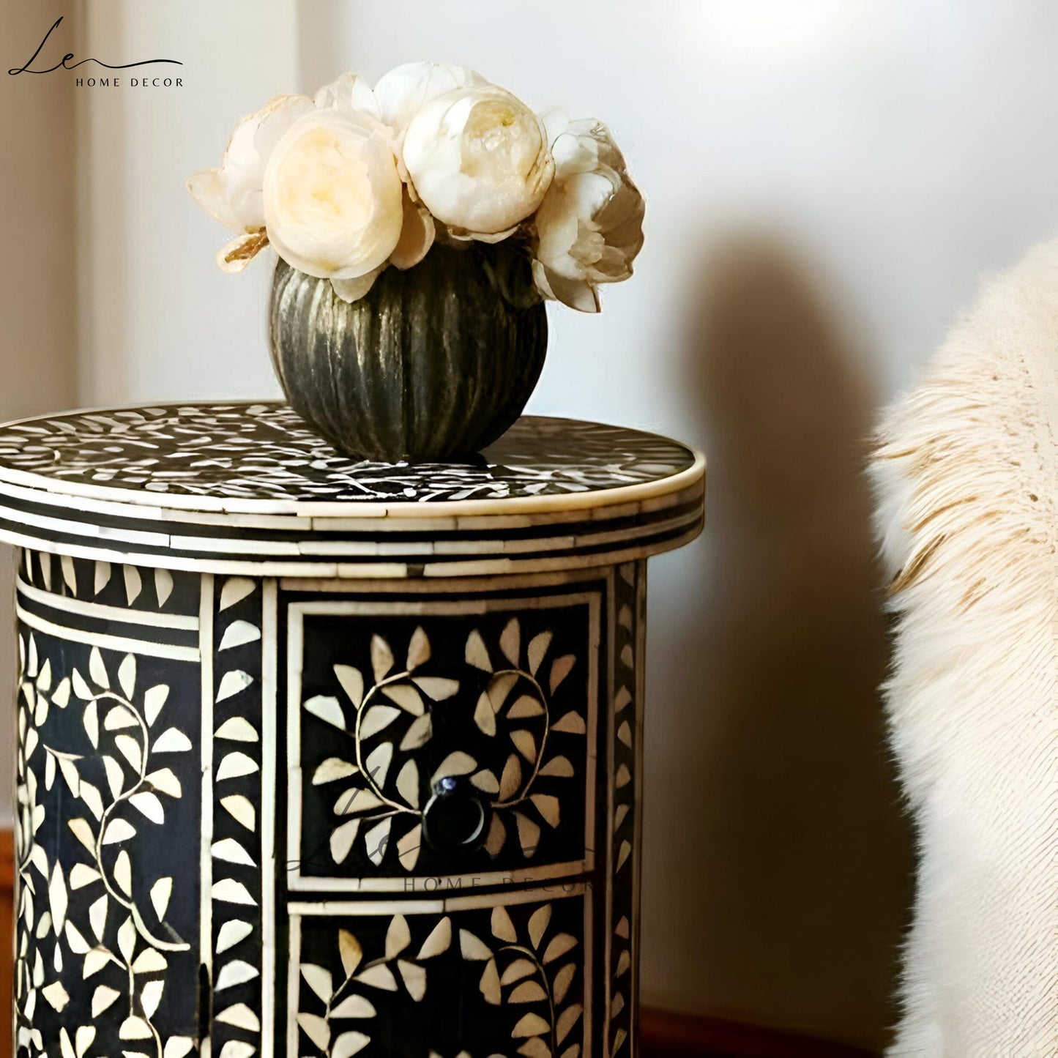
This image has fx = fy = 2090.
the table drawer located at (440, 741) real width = 0.182 m.
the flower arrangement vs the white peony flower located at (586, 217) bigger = The flower arrangement.
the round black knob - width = 0.035 m.
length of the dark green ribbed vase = 0.161 m.
